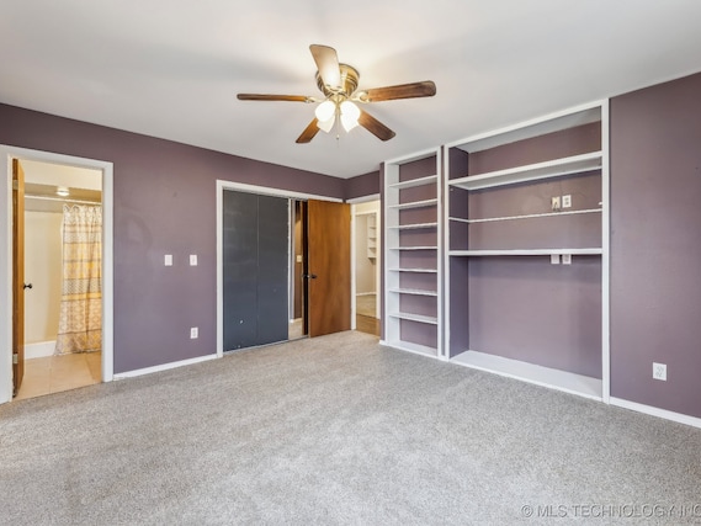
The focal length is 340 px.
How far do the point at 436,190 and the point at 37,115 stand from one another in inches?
153

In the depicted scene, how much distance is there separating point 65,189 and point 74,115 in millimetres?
1362

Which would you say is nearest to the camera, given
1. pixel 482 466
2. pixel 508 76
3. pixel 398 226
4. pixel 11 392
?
pixel 482 466

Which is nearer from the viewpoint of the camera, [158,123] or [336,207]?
[158,123]

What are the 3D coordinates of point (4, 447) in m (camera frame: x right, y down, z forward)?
(-2.13, 1.14, 2.07)

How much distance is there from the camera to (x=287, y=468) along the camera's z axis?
186 cm

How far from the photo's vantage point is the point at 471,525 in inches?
58.0

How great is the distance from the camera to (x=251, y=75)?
7.53 ft

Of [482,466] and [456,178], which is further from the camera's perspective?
[456,178]

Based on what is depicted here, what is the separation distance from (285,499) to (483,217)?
10.8ft

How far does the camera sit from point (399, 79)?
2.35m

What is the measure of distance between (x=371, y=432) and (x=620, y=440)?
157 centimetres

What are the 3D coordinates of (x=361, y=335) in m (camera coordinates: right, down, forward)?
(0.16, 1.06, 4.93)

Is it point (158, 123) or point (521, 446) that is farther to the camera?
point (158, 123)

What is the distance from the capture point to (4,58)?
2111 mm

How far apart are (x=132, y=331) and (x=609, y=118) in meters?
4.59

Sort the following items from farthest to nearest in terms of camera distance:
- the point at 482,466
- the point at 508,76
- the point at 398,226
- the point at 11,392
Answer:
1. the point at 398,226
2. the point at 11,392
3. the point at 508,76
4. the point at 482,466

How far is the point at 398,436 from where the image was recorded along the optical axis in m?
2.19

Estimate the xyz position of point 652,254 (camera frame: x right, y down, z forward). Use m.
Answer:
(2.20, -0.06, 2.46)

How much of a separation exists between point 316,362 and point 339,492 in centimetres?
205

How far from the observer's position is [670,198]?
239cm

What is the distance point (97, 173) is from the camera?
4.02 meters

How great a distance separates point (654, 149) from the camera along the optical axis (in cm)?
245
